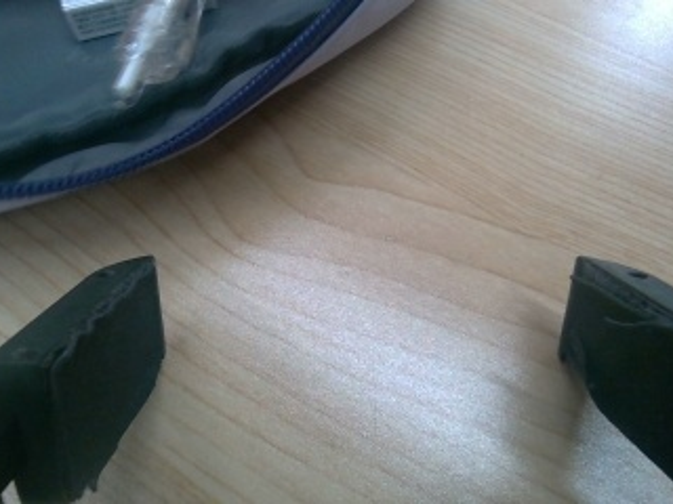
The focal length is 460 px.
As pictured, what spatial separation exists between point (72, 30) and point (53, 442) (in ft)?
0.434

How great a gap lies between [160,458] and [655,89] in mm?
166

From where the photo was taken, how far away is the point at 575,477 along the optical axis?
3.53 inches

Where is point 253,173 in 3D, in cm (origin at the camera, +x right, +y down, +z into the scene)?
(-2.2, -2.1, 12.1)

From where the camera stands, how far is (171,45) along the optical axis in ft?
0.343

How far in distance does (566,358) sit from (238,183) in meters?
0.088

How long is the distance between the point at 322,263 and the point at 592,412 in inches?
2.56

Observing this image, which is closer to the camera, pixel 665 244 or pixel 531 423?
pixel 531 423

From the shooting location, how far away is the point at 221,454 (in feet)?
0.293

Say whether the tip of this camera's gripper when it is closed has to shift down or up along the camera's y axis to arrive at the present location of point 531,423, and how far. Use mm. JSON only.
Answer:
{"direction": "down", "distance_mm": 28}

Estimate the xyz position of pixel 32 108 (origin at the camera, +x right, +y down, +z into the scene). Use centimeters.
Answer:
(-8.2, -3.9, 12.0)

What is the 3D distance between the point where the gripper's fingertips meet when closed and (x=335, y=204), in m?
0.020

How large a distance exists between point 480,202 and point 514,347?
38mm

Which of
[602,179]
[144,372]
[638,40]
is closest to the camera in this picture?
[144,372]

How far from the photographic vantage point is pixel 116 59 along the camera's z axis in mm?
129

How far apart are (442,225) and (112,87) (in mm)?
93

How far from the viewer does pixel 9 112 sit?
0.119 meters

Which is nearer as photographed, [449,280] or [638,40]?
[449,280]

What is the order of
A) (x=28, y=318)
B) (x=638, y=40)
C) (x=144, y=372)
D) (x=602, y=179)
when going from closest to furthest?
1. (x=144, y=372)
2. (x=28, y=318)
3. (x=602, y=179)
4. (x=638, y=40)

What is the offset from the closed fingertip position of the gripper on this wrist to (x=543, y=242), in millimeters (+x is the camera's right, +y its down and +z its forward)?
(46, -9, 1)

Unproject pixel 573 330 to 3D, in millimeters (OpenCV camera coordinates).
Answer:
(44, 15, 87)

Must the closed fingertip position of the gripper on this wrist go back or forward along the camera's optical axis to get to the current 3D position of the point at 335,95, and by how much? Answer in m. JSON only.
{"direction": "forward", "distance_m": 0.022}

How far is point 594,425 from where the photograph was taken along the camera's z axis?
94 mm

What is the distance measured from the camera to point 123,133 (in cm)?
11.7

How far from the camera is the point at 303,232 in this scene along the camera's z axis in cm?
11.3

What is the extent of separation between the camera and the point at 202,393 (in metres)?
0.094
